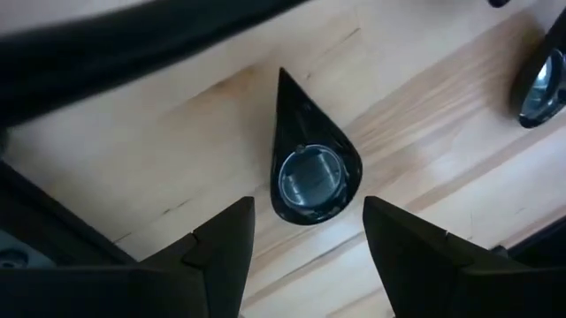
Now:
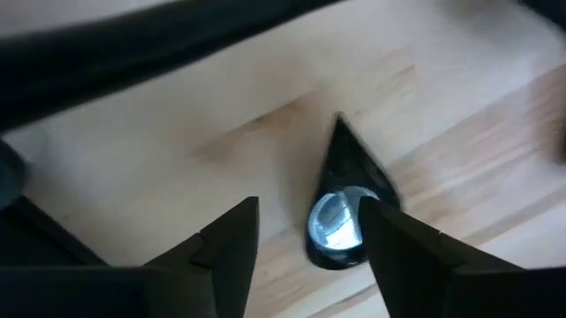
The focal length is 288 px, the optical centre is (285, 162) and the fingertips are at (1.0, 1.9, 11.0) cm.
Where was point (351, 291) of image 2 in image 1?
[325, 248]
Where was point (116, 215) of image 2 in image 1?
[97, 180]
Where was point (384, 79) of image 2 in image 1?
[332, 41]
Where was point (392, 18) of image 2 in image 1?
out of view
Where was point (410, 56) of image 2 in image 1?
[355, 19]
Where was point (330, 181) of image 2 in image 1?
[290, 140]
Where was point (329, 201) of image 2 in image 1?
[293, 160]
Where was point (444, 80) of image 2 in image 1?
[390, 41]
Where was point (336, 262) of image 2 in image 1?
[306, 218]
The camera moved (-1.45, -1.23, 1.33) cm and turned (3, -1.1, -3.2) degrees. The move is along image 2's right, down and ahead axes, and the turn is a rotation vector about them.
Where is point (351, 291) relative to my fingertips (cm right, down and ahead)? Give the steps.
Match in image 1: (325, 248)
Lens distortion: small
Without the rotation = (325, 248) rotated by (-3, 1.1, 3.2) degrees = (326, 267)
Parallax in x = 326 - 351 = -25 px
Pixels from centre = 326 - 285 = 41 px
Depth = (focal length * move right - pixels from centre * move ahead) / parallax = (288 * (-1.45) - 41 * 1.33) / (-25) = (-417.6 - 54.53) / (-25) = -472.13 / (-25) = 18.9 cm
Right of the camera ~ 4.4 cm
Down from the camera ~ 8.6 cm
Offset = (right, down, depth) - fingertips = (4.4, 8.6, 18.9) - (1.0, 1.9, 11.0) = (3.4, 6.7, 7.9) cm
Between the fingers? no
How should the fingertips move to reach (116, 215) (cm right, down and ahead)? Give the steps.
Match in image 1: (97, 180)
Lens distortion: small
Without the rotation = (97, 180) rotated by (-3, 1.1, 3.2) degrees = (103, 185)
Parallax in y = 185 - 215 = -30 px
Pixels from centre = 185 - 162 = 23 px
Depth = (focal length * move down - pixels from centre * move ahead) / parallax = (288 * (-1.23) - 23 * 1.33) / (-30) = (-354.24 - 30.59) / (-30) = -384.83 / (-30) = 12.8 cm
Right of the camera = (x - centre x) * depth / focal length = (116 - 285) * 12.8 / 288 = -7.5 cm
Down from the camera = (y - centre y) * depth / focal length = (215 - 162) * 12.8 / 288 = 2.4 cm
Offset = (right, down, depth) - fingertips = (-7.5, 2.4, 12.8) - (1.0, 1.9, 11.0) = (-8.5, 0.5, 1.8) cm
Between the fingers? no
